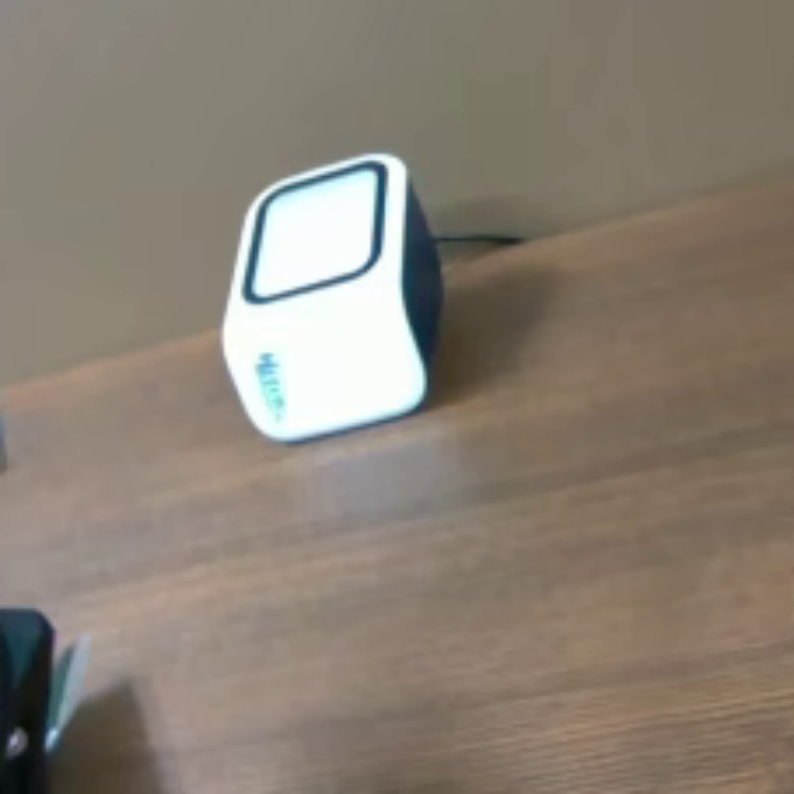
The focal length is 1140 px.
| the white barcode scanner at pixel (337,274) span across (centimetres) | 10.2 |
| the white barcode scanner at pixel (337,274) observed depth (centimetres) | 51.8 |
